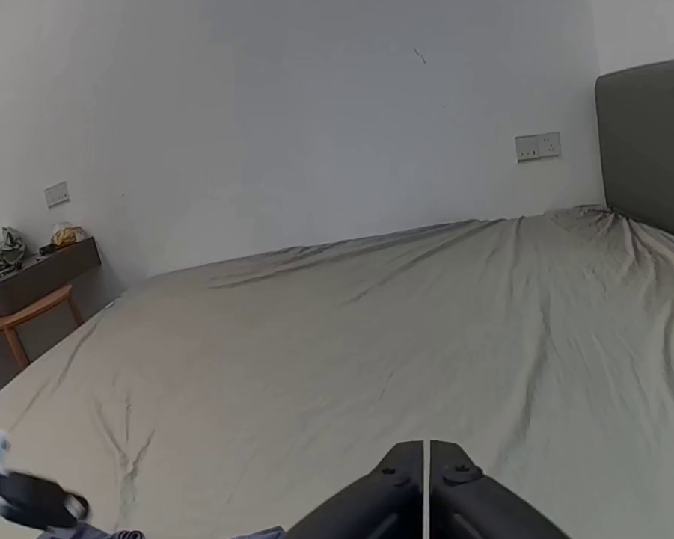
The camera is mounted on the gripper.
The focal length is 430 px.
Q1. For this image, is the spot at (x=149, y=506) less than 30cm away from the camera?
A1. No

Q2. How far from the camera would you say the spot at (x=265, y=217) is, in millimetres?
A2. 1698

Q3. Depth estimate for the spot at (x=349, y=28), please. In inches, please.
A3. 55.2

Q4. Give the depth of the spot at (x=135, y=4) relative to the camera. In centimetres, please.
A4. 150.9

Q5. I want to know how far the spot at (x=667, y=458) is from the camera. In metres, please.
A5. 0.360

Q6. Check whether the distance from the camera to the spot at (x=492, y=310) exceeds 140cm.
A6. No

